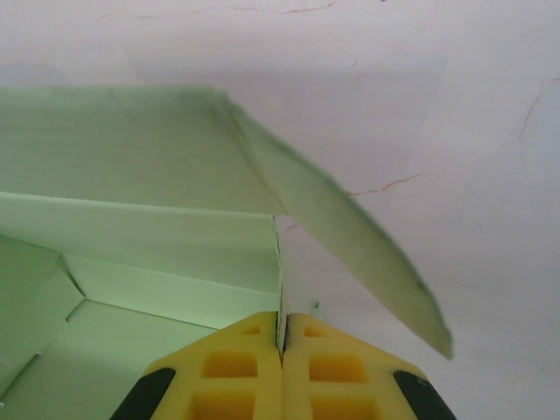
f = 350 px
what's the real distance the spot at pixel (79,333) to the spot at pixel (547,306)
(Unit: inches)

10.1

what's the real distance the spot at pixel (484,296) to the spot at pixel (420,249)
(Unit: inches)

1.5

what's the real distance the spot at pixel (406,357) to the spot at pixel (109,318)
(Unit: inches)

6.7

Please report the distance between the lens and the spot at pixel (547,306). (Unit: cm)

17.5

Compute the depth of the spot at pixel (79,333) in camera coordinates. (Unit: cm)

20.0

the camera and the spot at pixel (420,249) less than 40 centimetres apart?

yes

